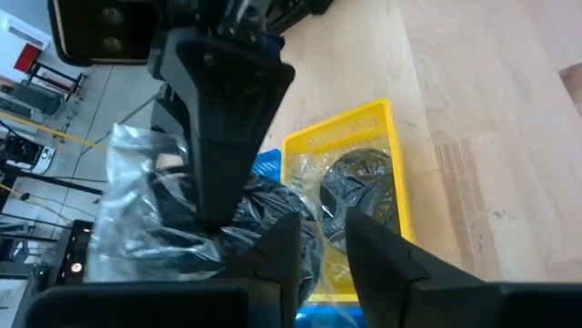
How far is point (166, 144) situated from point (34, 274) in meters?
2.821

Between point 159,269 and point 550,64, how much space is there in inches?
11.56

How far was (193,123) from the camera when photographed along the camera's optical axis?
128 millimetres

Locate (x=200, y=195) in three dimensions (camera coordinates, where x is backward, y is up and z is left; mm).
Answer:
(-124, -12, 39)

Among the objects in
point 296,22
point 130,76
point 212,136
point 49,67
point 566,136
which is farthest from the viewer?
point 49,67

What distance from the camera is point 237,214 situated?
133 mm

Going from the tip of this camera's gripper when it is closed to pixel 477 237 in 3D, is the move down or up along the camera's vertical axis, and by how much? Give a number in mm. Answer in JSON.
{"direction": "down", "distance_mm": 32}

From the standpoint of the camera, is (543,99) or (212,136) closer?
(212,136)

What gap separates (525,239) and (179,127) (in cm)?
22.9

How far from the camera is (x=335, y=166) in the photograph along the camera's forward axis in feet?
0.929

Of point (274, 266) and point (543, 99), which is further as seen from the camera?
point (543, 99)

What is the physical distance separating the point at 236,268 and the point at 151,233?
72mm

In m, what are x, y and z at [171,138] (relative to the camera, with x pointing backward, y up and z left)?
(-0.146, 0.014, 0.061)

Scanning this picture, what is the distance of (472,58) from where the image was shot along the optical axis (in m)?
0.261

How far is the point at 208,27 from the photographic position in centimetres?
13.3

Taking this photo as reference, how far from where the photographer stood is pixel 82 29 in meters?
0.137

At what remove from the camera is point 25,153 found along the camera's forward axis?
4.592 m

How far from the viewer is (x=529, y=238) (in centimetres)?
19.4

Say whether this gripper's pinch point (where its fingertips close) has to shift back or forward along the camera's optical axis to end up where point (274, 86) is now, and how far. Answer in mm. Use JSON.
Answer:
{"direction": "forward", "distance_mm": 33}

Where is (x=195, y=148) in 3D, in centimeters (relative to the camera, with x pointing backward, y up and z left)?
(-12.7, 0.8, 4.2)

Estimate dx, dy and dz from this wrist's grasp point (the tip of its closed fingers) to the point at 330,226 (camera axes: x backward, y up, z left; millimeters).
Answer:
(-153, -34, -23)

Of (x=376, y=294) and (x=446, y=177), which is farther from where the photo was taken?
(x=446, y=177)

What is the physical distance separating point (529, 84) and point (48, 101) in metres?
7.198

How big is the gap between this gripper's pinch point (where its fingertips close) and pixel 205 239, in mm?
50

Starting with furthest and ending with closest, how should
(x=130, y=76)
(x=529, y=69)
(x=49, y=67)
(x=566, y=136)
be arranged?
(x=49, y=67)
(x=130, y=76)
(x=529, y=69)
(x=566, y=136)

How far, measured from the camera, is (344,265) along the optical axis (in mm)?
254

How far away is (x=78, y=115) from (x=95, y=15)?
6492mm
